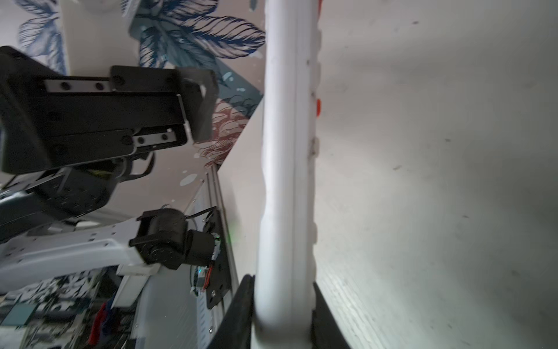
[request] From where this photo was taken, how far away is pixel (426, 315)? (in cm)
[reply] 15.0
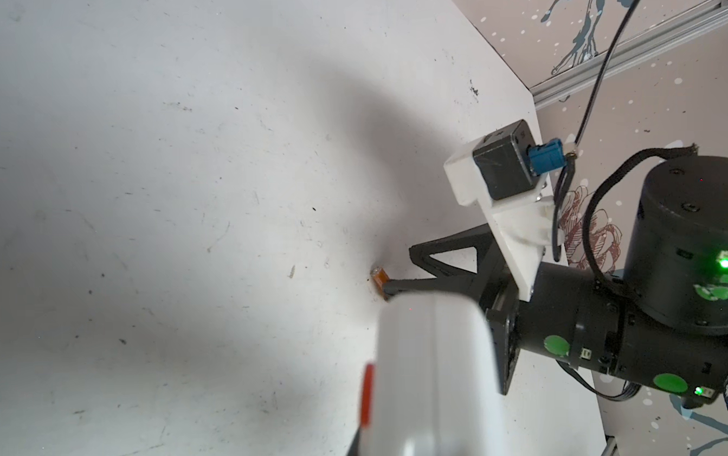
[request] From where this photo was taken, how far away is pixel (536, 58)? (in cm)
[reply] 75.4
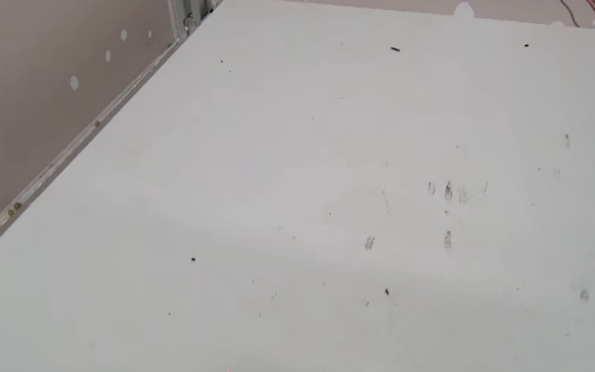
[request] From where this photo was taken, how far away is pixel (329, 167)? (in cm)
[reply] 30.9
